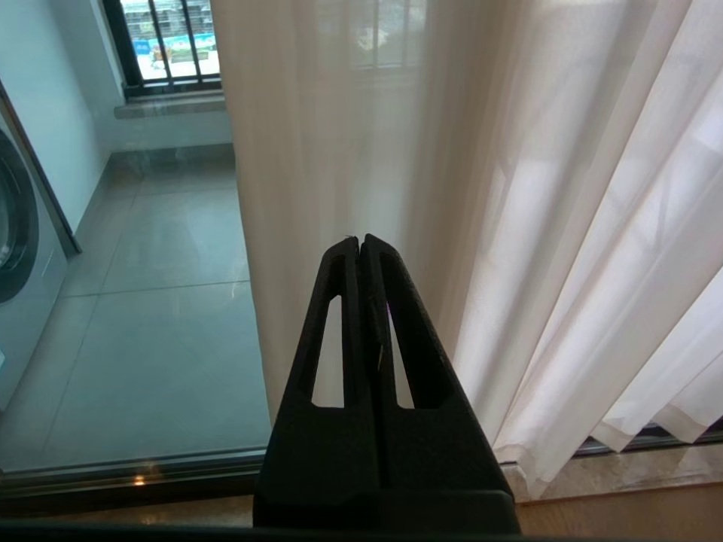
The camera's distance to the spot at pixel (x=689, y=442) comes out to 107 centimeters.
Measured from the camera, the farther of the spot at pixel (x=71, y=341) and the spot at pixel (x=155, y=476) is the spot at pixel (x=71, y=341).
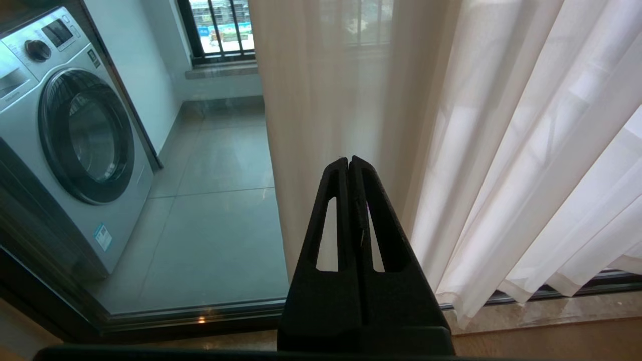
The camera's distance to the spot at pixel (x=562, y=156) comes out to 58 centimeters.
Measured from the camera, the farther of the spot at pixel (x=564, y=215) and the spot at pixel (x=561, y=61) is the spot at pixel (x=564, y=215).
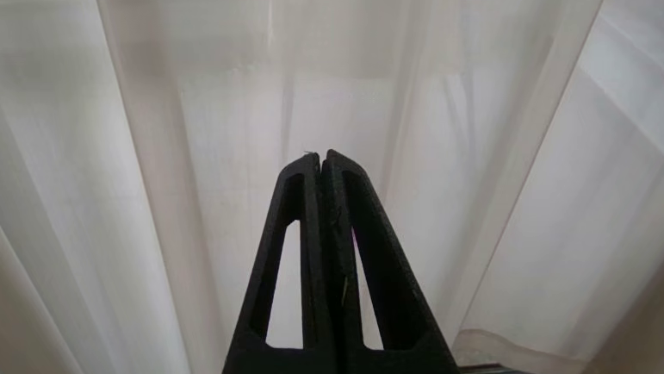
The camera's distance to the spot at pixel (x=524, y=50) comes out to 57 centimeters.
Measured from the camera, the farther of the spot at pixel (x=245, y=110) and the spot at pixel (x=547, y=239) is the spot at pixel (x=547, y=239).
